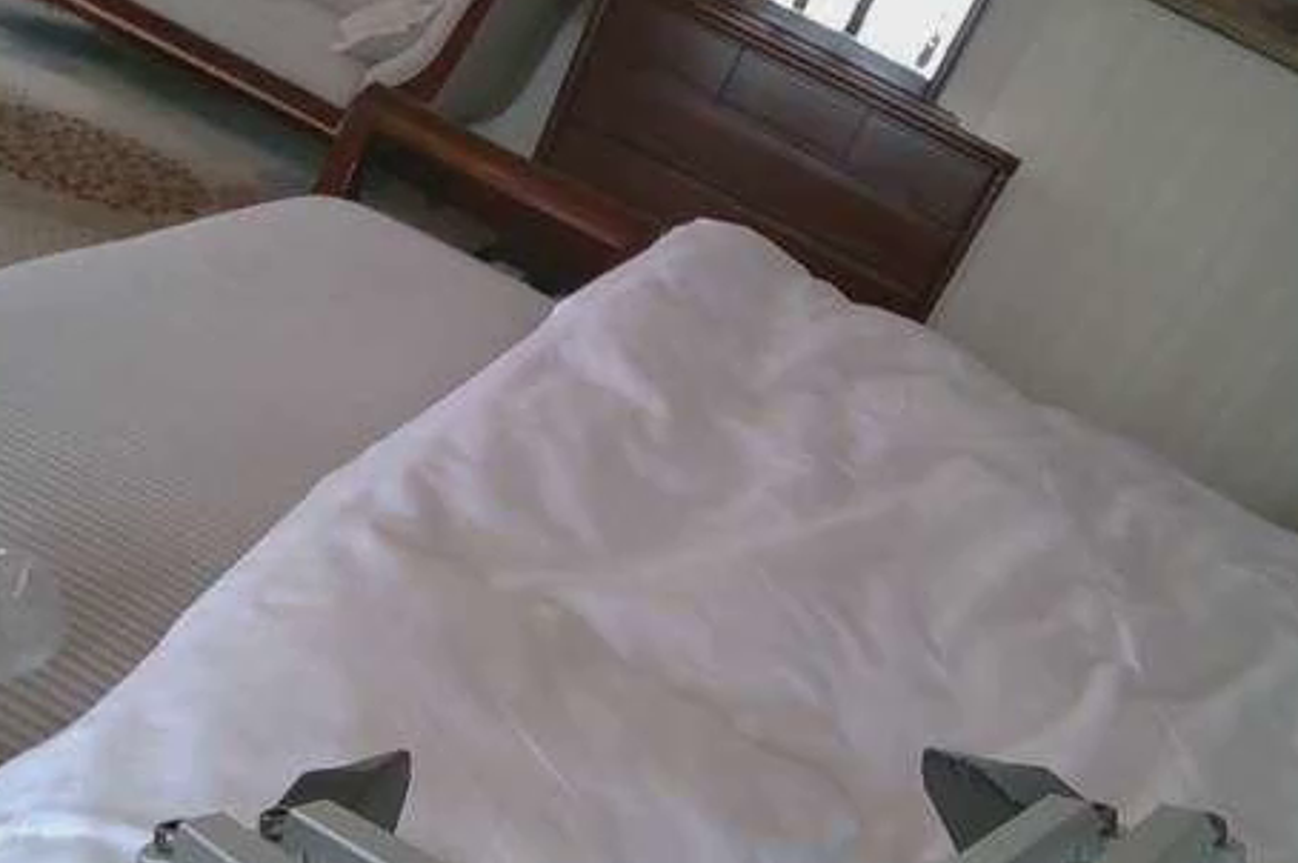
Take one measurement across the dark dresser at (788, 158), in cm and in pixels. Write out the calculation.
Real span ≈ 111.3 cm
Edges: (578, 53), (966, 248)
Apparent span = sqrt((966 - 578)^2 + (248 - 53)^2) = 434 px
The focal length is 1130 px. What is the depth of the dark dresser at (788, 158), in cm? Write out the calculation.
Depth = focal length * real span / apparent span = 1130 * 111.3 / 434 = 289.8 cm
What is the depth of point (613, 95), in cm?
289.8
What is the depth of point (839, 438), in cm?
94.2
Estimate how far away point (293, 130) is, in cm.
338.7
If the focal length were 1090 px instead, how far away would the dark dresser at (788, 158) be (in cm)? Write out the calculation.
Depth = focal length * real span / apparent span = 1090 * 111.3 / 434 = 279.5 cm
